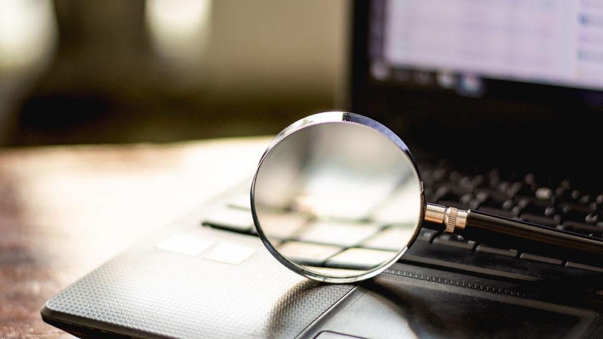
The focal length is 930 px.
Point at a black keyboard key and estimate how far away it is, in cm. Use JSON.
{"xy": [496, 250], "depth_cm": 33.8}
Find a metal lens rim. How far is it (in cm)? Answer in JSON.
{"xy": [323, 120], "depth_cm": 31.7}
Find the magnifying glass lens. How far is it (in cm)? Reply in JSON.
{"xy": [337, 198], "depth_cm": 33.2}
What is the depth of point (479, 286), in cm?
31.8
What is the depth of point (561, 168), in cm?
45.0
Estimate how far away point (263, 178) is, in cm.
32.2
